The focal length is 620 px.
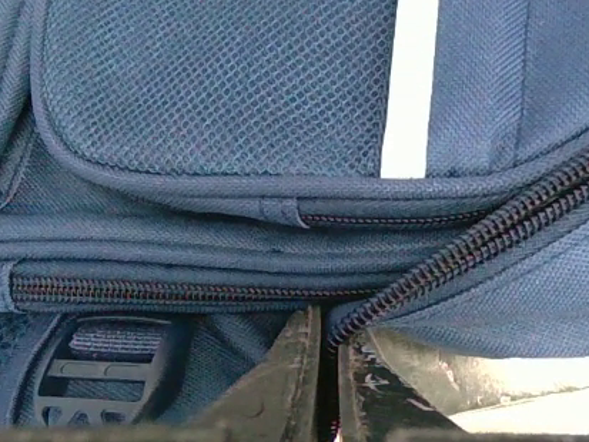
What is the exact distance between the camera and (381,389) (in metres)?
0.095

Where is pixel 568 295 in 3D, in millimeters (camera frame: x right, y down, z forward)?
(57, 16, 123)

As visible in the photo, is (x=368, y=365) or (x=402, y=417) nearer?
(x=402, y=417)

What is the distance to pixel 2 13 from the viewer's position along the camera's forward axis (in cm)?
16.5

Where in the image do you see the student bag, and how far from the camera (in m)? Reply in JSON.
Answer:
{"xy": [233, 59], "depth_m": 0.134}

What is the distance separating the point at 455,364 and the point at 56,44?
0.152 meters

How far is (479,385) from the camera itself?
0.201m

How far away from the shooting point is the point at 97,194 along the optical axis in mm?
148

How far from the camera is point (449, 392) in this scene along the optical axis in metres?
0.202

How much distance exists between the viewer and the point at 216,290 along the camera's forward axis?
0.455ft

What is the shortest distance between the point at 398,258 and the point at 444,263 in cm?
1.3

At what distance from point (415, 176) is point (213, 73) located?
0.048m

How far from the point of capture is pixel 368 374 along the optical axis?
104 mm

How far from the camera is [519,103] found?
12.5 centimetres

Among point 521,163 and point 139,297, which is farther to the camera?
point 139,297

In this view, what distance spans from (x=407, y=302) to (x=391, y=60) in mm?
51

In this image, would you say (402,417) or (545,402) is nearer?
(402,417)

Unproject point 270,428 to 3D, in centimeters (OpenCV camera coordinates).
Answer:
(-0.3, 2.7, 8.0)
